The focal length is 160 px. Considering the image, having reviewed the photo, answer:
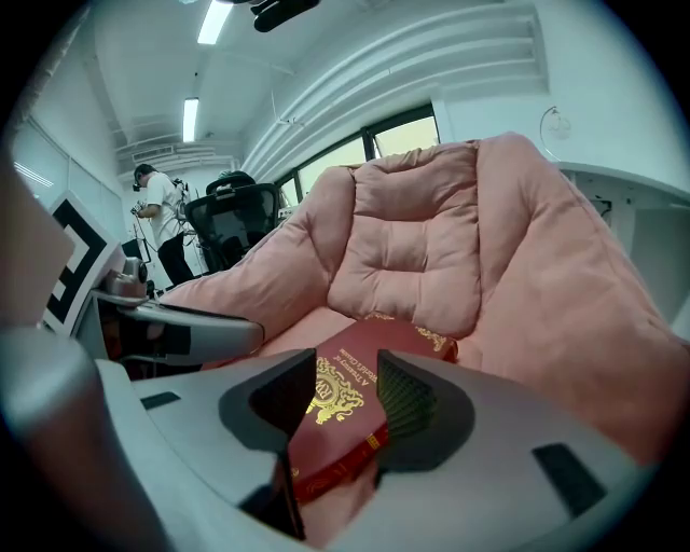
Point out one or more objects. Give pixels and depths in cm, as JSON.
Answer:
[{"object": "book", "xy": [356, 404], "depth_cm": 14.9}]

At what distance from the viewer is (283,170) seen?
2.77 meters

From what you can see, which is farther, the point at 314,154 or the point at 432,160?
the point at 314,154

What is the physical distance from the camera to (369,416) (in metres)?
0.13

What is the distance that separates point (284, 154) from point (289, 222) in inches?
114.05

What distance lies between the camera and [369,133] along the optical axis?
5.282ft

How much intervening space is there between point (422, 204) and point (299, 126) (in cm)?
233.5

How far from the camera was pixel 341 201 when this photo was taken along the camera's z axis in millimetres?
471

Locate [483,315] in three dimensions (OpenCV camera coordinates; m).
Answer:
(0.239, 0.073, 0.227)

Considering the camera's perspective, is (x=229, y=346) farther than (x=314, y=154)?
No

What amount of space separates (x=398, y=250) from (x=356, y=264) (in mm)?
114

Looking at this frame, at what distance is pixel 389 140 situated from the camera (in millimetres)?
1541

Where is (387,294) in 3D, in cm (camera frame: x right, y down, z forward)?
(9.5, 4.8, 35.8)

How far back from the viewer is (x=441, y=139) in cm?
100.5

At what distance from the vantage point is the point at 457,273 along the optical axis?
276 millimetres

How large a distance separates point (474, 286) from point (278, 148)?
308.7 centimetres

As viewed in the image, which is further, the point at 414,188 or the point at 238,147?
the point at 238,147

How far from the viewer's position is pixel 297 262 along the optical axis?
37.2 centimetres
